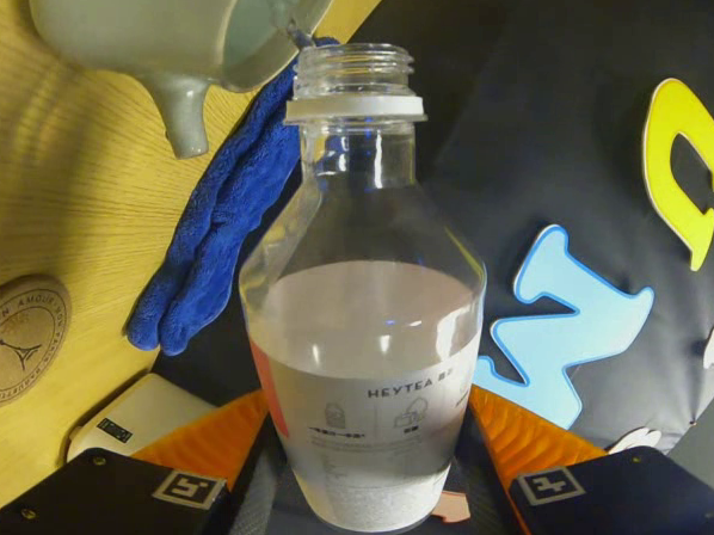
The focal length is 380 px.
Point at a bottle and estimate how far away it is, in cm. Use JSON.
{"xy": [361, 281], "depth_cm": 7.8}
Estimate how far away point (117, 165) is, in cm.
16.9
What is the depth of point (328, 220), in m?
0.09
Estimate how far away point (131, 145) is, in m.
0.17
